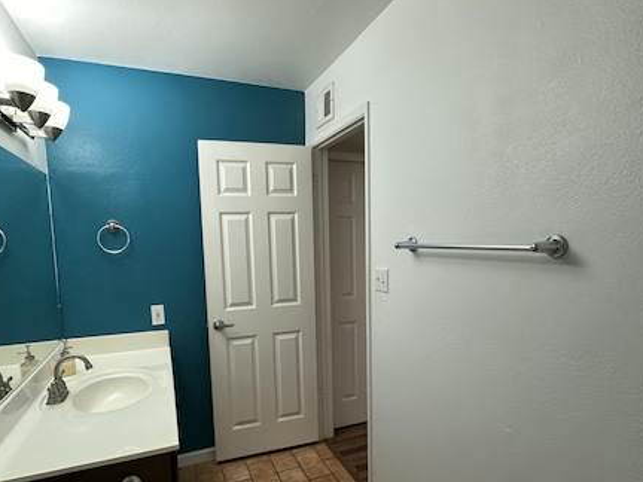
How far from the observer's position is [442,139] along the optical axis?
1372mm

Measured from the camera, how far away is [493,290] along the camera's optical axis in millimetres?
1146

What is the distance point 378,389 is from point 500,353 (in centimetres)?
80

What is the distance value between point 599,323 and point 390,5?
1.44 m

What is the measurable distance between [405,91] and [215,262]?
1371mm

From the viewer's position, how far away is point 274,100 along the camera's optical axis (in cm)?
250

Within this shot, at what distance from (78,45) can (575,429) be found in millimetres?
2511

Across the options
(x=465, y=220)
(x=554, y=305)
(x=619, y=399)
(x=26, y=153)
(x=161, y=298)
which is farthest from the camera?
(x=161, y=298)

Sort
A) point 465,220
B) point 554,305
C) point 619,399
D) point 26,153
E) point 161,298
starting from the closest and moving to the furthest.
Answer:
point 619,399, point 554,305, point 465,220, point 26,153, point 161,298

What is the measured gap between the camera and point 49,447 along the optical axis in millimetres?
1089

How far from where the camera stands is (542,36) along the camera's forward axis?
103 cm

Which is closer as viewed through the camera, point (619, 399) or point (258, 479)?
point (619, 399)

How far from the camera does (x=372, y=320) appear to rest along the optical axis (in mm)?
1804

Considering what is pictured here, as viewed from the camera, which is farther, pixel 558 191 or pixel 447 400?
pixel 447 400

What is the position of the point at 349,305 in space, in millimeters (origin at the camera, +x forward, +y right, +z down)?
(2724, 201, 491)

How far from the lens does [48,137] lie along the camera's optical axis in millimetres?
1753

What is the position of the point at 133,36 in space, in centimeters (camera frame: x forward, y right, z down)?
(187, -87, -93)

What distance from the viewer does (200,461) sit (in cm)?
226

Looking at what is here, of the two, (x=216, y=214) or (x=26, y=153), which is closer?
(x=26, y=153)

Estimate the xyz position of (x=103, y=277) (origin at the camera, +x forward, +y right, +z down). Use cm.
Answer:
(211, -122, 22)

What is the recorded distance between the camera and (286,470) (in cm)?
214

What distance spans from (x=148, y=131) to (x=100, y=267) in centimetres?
81

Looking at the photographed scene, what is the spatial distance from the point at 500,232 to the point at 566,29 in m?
0.51
